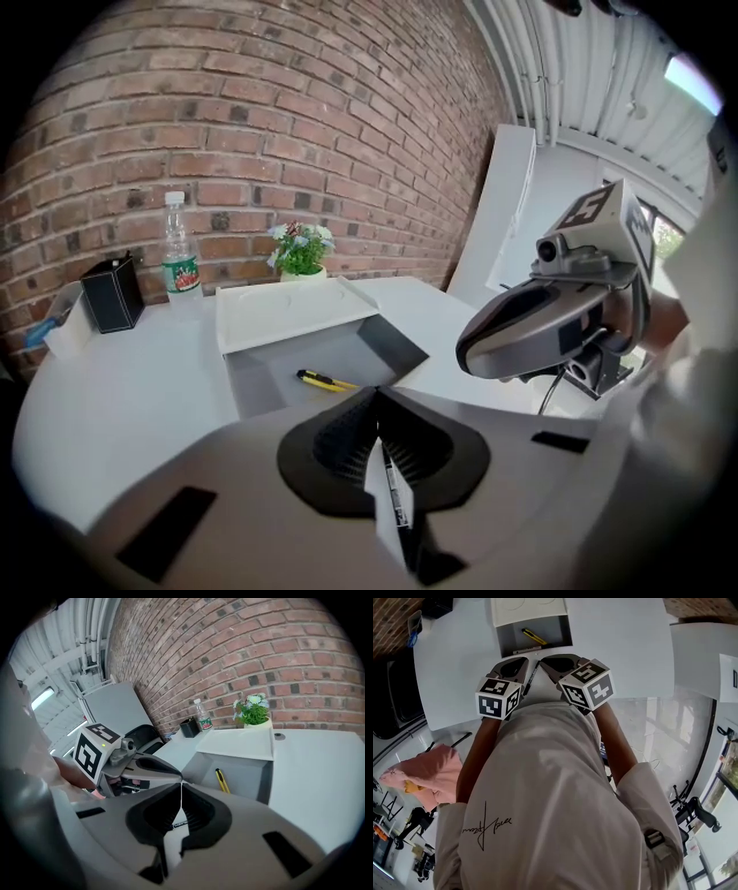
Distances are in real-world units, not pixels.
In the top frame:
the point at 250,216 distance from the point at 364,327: 0.357 m
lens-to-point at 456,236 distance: 1.115 m
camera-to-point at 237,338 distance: 0.165 m
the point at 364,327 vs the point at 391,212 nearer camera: The point at 364,327
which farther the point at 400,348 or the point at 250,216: The point at 250,216
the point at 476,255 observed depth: 1.087 m
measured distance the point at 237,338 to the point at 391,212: 0.627 m
